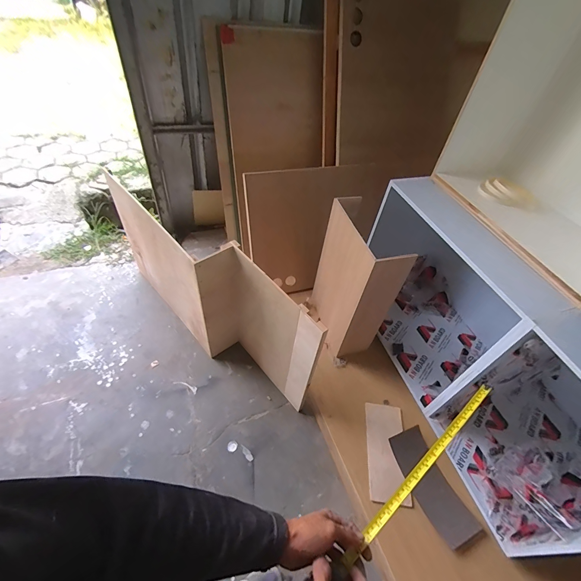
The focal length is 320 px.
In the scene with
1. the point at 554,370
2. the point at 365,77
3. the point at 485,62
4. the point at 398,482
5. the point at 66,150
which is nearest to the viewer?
the point at 485,62

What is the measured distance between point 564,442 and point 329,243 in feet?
4.41

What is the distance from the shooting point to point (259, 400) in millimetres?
1498

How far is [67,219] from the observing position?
2.02 m

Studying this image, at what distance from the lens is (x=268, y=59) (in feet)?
4.59

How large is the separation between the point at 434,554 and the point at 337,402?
0.63 meters

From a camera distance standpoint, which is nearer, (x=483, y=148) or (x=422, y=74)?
(x=483, y=148)

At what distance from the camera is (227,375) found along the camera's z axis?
156.8cm

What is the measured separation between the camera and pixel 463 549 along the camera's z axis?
1160 mm

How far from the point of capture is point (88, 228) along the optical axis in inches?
81.27

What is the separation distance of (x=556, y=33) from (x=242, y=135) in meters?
1.21

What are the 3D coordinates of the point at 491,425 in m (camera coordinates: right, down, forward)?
(0.883, 0.593, 1.384)

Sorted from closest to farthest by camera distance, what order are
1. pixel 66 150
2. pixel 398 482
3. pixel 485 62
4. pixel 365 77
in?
pixel 485 62
pixel 398 482
pixel 365 77
pixel 66 150

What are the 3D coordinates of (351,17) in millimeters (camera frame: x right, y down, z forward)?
(257, -1161, 1340)

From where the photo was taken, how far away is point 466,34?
60.29 inches

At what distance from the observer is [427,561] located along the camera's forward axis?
3.771 feet

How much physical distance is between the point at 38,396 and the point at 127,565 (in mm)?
1445

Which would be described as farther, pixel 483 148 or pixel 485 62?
pixel 483 148

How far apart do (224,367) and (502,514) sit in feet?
4.15

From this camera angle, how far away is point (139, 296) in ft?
5.87

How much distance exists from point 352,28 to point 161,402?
1858mm

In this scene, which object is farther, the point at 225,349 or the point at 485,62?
the point at 225,349

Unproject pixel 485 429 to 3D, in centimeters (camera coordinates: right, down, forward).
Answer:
(84.6, 60.4, 137.0)
